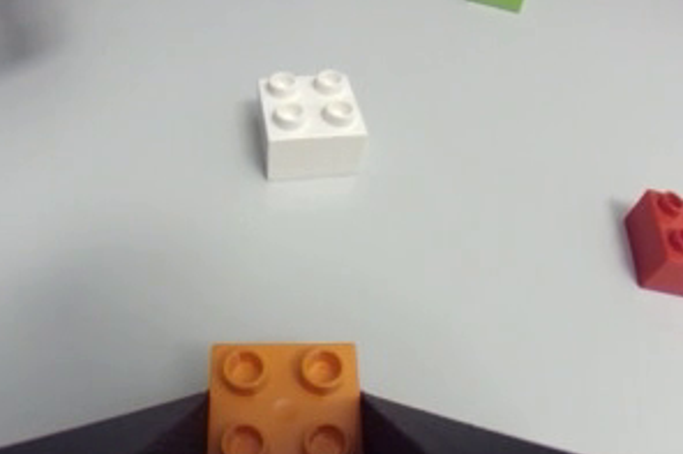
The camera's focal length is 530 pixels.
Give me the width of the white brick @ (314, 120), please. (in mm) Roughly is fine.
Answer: About 33 mm across.
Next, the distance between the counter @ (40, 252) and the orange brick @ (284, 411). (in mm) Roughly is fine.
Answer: approx 99 mm
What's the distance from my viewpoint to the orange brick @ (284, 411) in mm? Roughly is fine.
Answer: It's about 103 mm away.
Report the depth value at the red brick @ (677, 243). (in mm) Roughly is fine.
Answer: Estimated at 142 mm.
